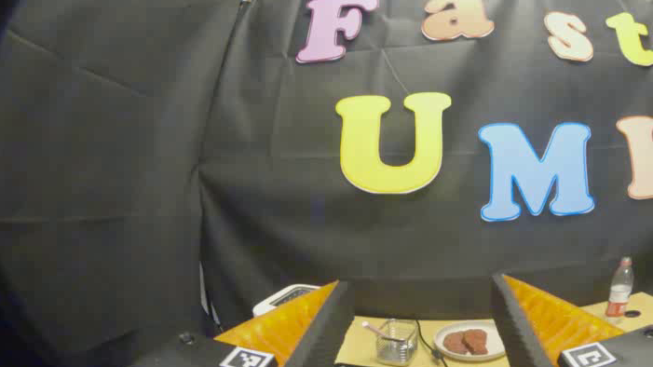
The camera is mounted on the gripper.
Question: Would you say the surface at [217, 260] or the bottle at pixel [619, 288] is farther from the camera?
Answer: The surface at [217, 260]

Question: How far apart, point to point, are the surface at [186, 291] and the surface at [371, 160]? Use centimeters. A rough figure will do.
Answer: 83 centimeters

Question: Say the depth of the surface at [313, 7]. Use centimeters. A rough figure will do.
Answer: 101 centimeters

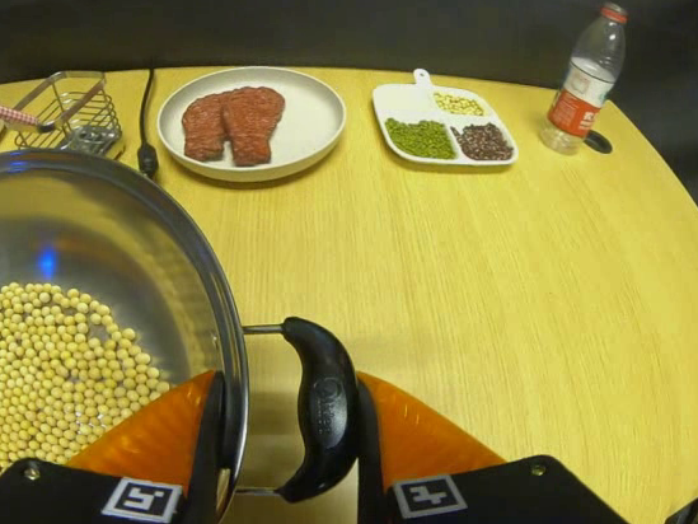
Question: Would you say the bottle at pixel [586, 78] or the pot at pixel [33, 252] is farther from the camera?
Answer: The bottle

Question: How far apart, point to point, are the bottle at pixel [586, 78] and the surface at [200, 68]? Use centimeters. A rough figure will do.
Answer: 51 centimeters

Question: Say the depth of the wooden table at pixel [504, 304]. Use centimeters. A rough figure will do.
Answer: 32 centimeters

